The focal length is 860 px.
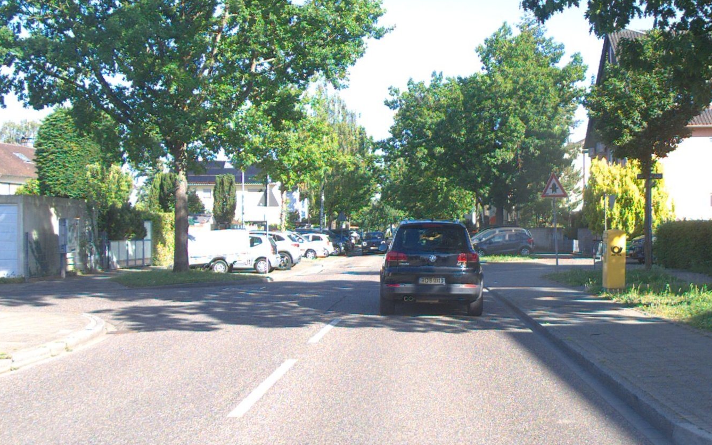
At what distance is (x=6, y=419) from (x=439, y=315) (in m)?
8.84

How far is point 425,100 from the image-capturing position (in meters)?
56.4

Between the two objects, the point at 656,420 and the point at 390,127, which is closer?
the point at 656,420

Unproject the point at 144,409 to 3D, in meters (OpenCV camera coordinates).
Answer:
(-1.77, 1.49, 7.36)

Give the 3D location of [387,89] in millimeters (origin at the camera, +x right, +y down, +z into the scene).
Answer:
(2164, -8582, 58148)

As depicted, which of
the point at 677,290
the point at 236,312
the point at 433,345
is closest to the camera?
the point at 433,345

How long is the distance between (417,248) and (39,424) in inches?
324

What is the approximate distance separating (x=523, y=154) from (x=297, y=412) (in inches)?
1856

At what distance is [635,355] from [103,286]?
1826 cm

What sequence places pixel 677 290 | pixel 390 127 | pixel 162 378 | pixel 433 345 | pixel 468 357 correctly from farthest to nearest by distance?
1. pixel 390 127
2. pixel 677 290
3. pixel 433 345
4. pixel 468 357
5. pixel 162 378

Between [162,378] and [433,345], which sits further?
[433,345]

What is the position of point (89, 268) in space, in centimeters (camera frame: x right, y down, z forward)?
(-917, 151, 3046)

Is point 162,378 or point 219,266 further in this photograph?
point 219,266

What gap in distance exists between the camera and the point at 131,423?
671cm

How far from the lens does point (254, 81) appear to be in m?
26.6

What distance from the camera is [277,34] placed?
26377mm

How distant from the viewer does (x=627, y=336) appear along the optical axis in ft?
35.9

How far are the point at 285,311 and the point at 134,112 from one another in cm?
1208

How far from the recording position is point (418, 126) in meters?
59.1

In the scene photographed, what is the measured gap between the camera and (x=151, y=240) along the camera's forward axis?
121 feet

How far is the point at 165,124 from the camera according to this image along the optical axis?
28810 mm

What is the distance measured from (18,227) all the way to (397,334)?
695 inches

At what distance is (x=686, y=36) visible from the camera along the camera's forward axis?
1216 cm
